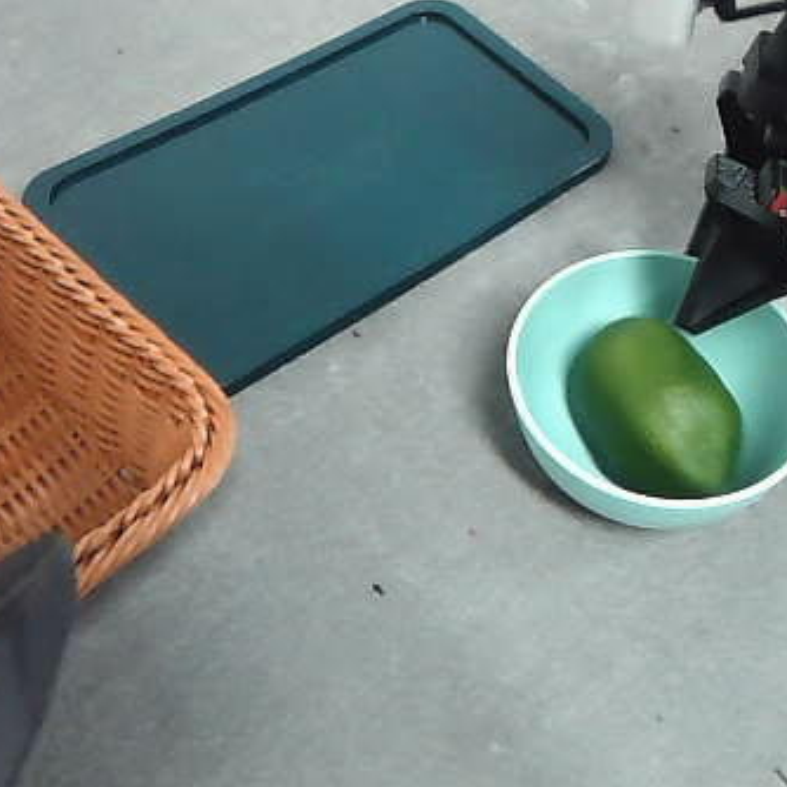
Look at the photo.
Input: Which side of the frame should the arm head for if it wants to avoid the avocado: left or right?
Output: Left.
Input: If you push the avocado sideways from its left side, as seen from the camera, does it move away from the gripper or toward the gripper?
Output: Away from the gripper.
